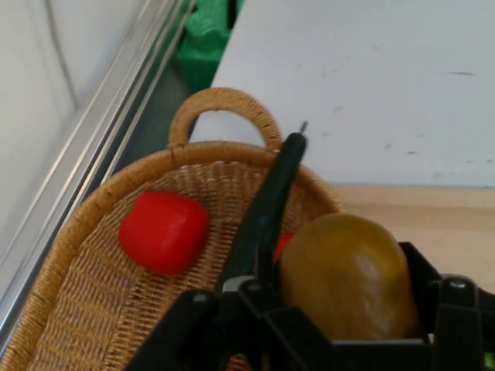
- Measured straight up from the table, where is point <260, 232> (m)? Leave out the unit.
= 0.105
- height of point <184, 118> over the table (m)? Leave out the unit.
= 0.128
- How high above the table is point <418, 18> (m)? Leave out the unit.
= 0.000
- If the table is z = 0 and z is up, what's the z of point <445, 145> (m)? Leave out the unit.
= 0.000
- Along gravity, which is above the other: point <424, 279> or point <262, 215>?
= point <424, 279>
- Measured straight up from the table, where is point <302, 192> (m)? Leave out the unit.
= 0.075
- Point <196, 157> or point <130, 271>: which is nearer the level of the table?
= point <130, 271>
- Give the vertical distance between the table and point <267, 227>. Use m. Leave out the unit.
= 0.105
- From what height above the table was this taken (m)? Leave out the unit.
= 0.420
